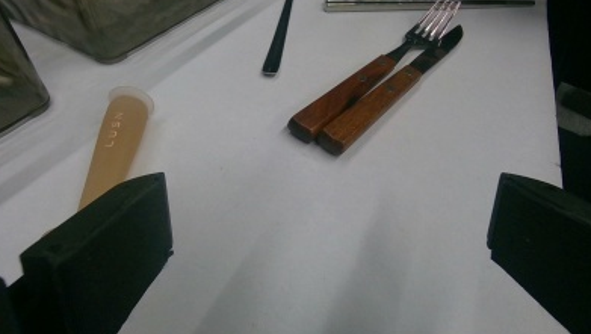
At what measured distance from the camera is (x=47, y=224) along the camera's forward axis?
5.19 inches

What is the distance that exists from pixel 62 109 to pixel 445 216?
20.1cm

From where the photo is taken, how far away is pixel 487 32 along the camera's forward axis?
286mm

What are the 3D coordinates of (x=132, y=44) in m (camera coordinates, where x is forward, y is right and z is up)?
(0.200, -0.100, 0.075)

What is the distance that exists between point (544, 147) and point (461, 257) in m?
0.110

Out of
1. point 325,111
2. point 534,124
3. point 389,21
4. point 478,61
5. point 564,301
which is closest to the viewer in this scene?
point 564,301

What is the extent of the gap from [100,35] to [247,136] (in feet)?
0.330

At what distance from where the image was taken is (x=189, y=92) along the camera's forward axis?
0.189 meters

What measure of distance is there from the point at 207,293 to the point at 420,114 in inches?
6.27

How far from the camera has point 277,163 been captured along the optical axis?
0.543 feet

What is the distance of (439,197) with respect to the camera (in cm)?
16.5

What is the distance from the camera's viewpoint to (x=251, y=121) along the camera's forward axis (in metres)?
0.181

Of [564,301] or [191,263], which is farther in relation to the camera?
[191,263]

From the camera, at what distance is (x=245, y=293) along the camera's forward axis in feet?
0.411

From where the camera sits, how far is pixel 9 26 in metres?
0.139

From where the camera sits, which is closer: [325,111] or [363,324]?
[363,324]

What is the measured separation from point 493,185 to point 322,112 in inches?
3.94

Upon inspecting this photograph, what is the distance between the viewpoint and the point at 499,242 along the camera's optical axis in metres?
0.076

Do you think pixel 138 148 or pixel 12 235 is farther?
pixel 138 148

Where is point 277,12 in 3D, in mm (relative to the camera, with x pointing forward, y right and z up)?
(259, -14, 123)

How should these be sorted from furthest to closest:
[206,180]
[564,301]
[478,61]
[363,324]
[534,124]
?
[478,61] > [534,124] > [206,180] > [363,324] > [564,301]

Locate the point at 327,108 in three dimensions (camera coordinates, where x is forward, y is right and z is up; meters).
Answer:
(0.179, 0.017, 0.032)

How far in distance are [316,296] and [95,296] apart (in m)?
0.084
